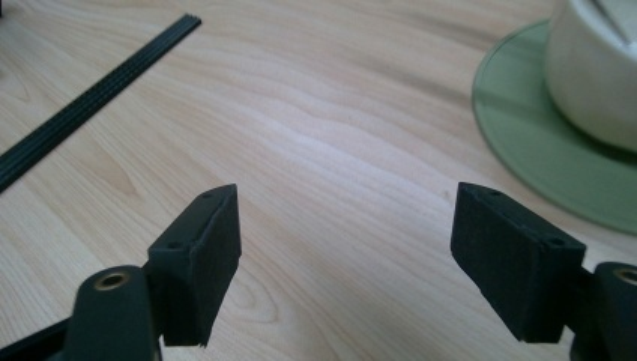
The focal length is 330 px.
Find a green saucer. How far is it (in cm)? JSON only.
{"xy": [580, 172], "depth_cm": 17.1}
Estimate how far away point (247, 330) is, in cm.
15.6
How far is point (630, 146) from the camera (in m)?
0.16
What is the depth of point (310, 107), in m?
0.22
